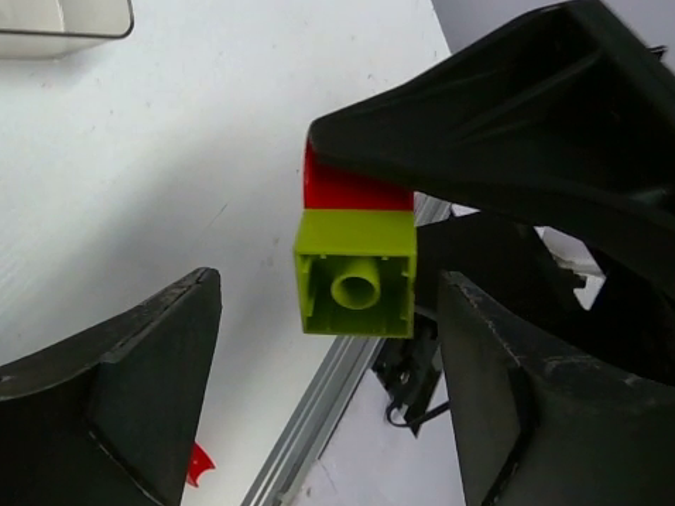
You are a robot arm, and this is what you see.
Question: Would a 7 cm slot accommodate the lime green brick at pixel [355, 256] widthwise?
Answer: yes

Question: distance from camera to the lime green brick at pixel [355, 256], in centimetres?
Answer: 15.2

